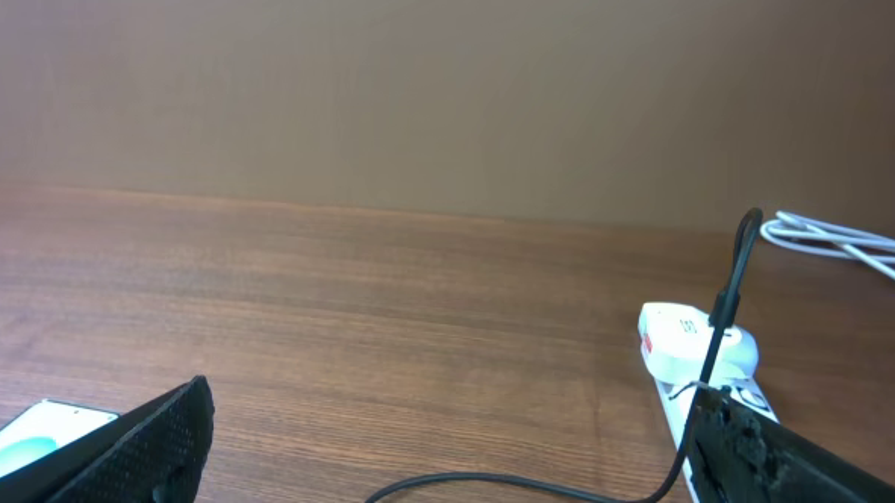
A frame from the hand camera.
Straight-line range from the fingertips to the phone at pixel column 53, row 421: 13.7 inches.
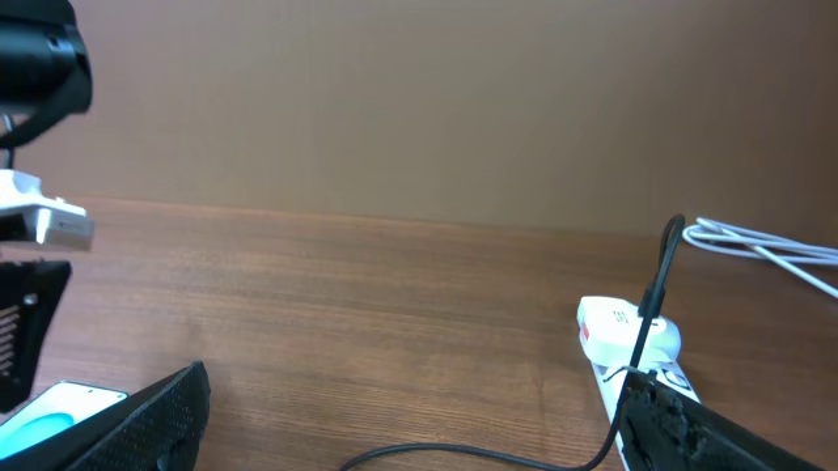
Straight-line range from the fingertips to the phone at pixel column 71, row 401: 13.6 inches.
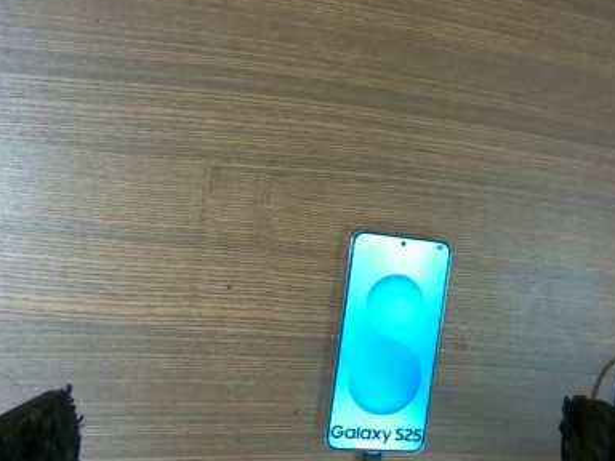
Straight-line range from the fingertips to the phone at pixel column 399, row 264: 10.0 inches.
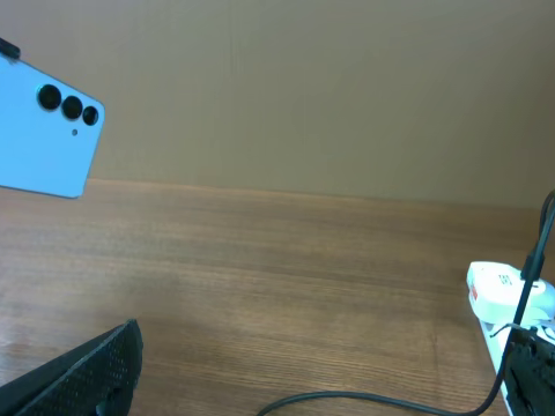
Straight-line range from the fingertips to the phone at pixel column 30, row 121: 8.6 inches.
